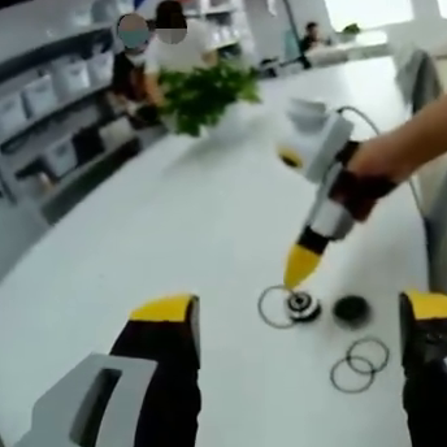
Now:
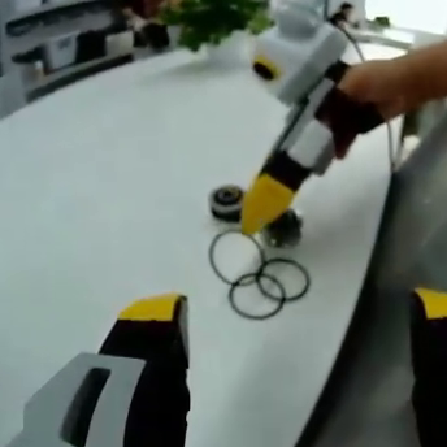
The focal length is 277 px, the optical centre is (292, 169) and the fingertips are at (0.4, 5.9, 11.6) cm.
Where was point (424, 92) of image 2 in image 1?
[427, 154]
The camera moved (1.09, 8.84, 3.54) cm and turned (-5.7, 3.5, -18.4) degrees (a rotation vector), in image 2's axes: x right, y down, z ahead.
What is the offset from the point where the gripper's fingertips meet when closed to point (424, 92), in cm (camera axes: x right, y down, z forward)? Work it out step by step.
Match in image 1: (427, 154)
Lens distortion: too large to triangulate
Estimated depth: about 24.3 cm
Right of the camera: about 12.9 cm
Down from the camera: about -7.5 cm
From the fingertips = (right, down, depth) - fingertips = (12.9, -7.5, 24.3) - (0.4, 5.9, 11.6) = (12.5, -13.4, 12.7) cm
Is that point where the fingertips would close? no
